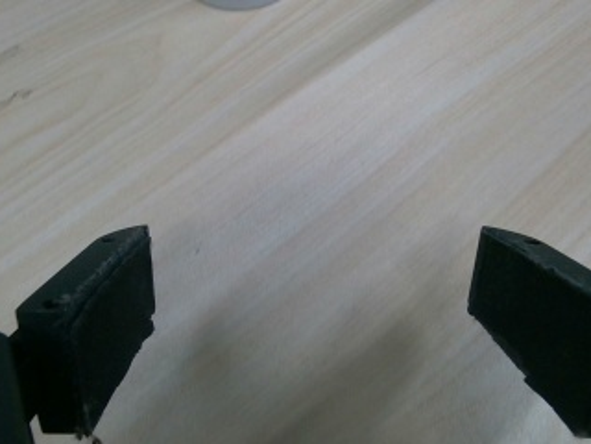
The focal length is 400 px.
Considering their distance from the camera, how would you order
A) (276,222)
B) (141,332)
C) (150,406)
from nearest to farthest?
(141,332) < (150,406) < (276,222)

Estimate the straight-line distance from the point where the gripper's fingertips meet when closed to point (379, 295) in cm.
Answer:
2.8

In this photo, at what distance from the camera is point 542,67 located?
16.2 centimetres

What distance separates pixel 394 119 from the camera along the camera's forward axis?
0.151 meters

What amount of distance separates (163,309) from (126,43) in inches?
4.64

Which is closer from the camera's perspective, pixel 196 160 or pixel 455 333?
pixel 455 333

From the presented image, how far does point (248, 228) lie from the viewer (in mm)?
133

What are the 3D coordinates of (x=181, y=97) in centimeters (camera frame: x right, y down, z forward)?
(-4.5, -4.9, 15.6)

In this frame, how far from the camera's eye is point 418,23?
172 millimetres

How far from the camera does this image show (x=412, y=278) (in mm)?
127

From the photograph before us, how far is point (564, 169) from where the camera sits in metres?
0.142

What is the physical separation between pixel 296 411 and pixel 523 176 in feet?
0.355

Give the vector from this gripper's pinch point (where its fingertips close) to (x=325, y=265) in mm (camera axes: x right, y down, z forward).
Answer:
(5, 6, 14)

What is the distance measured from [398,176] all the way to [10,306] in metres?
0.134

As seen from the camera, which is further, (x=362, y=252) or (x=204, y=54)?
(x=204, y=54)

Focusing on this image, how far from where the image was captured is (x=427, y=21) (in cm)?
17.2

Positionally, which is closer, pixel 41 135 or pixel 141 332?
pixel 141 332

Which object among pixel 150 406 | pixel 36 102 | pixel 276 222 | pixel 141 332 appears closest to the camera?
pixel 141 332

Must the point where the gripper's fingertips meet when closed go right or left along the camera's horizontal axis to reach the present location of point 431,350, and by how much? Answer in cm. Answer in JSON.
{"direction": "right", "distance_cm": 3.5}

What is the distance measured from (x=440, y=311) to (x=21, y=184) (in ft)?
0.492

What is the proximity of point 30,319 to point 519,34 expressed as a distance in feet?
0.642

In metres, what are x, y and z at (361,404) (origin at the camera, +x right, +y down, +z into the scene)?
(0.018, 0.051, 0.112)

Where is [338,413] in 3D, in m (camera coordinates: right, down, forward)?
(0.012, 0.053, 0.111)

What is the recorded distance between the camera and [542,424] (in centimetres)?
11.0

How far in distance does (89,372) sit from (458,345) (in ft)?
0.322

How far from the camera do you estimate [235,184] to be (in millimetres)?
140

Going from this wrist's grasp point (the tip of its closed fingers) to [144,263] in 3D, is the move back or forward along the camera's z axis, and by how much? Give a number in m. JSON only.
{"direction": "back", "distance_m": 0.025}
